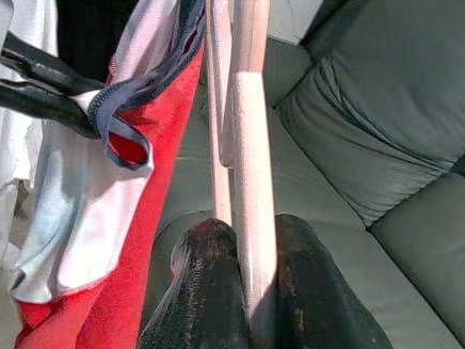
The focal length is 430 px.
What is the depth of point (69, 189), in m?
0.324
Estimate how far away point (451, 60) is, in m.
0.931
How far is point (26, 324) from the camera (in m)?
0.368
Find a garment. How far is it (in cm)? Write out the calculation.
Location: (80, 274)
Opposite edges: (36, 194), (157, 222)
Apparent span = sqrt((157 - 36)**2 + (222 - 194)**2) = 124 px
Physical span ~ 9.8 cm
Distance = focal length * physical span / apparent span = 430 * 9.8 / 124 = 34.0 cm
